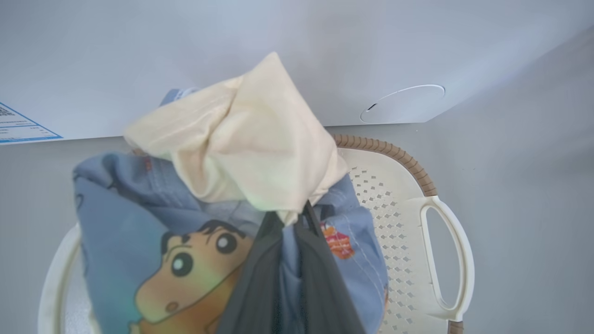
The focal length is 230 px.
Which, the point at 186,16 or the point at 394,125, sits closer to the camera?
the point at 186,16

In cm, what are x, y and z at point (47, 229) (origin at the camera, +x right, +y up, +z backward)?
(-28.4, -7.8, -24.1)

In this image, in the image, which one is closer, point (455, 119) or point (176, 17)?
point (176, 17)

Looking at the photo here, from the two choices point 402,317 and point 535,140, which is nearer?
point 402,317

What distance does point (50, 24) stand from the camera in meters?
0.116

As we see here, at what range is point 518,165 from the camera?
1.587ft

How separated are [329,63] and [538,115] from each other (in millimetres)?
701

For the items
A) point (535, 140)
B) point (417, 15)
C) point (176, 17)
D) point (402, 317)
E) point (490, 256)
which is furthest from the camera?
point (535, 140)

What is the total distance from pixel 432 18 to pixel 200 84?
0.202 meters

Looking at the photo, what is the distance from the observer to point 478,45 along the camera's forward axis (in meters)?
0.228

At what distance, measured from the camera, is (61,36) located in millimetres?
125

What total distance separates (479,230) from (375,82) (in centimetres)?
35.2

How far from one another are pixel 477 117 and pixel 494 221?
0.224 m

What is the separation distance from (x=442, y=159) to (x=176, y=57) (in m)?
0.452

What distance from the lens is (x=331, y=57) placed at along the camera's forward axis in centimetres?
20.3

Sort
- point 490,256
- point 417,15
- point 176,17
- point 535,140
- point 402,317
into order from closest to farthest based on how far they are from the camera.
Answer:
point 176,17 < point 417,15 < point 402,317 < point 490,256 < point 535,140

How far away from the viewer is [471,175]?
0.434 metres

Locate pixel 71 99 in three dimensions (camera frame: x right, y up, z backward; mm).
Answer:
(-189, 52, -181)

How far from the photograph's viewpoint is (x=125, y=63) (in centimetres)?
15.9

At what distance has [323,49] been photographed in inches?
7.50

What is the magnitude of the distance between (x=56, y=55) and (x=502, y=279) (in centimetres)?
64.4

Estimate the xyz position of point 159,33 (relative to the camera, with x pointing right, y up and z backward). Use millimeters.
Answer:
(-88, 82, -141)

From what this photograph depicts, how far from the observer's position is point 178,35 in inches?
5.75
